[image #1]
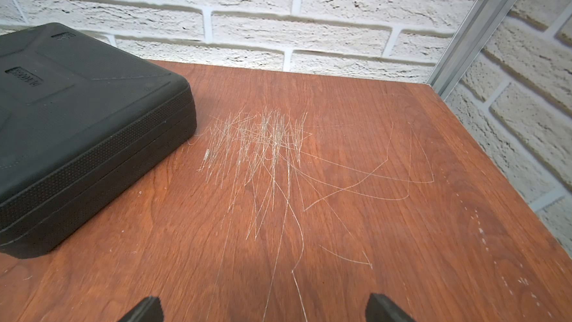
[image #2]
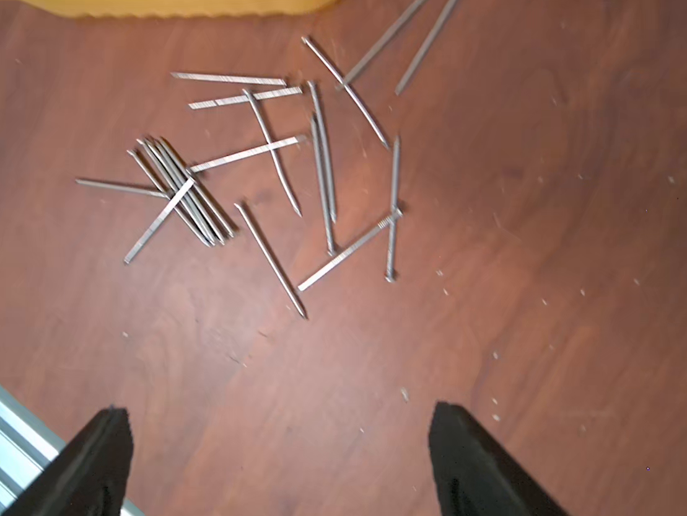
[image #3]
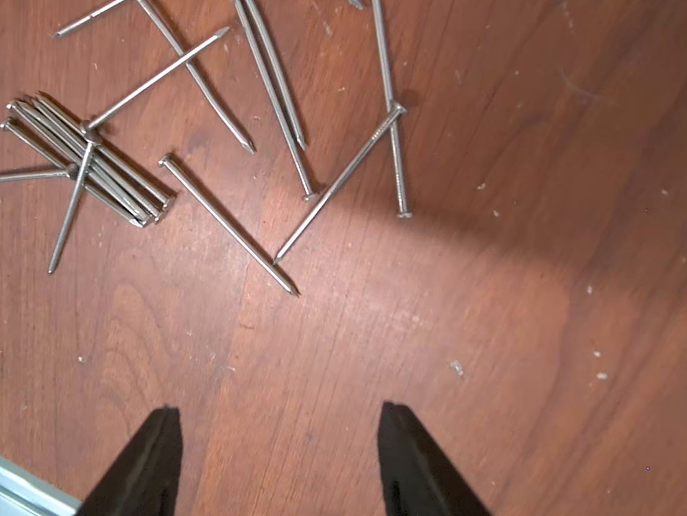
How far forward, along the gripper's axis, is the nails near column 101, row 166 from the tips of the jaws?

Roughly 0.096 m

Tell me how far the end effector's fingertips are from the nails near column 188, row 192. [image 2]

Roughly 0.177 m

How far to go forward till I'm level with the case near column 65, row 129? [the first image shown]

Roughly 0.093 m

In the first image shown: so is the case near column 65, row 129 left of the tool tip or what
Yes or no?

Yes

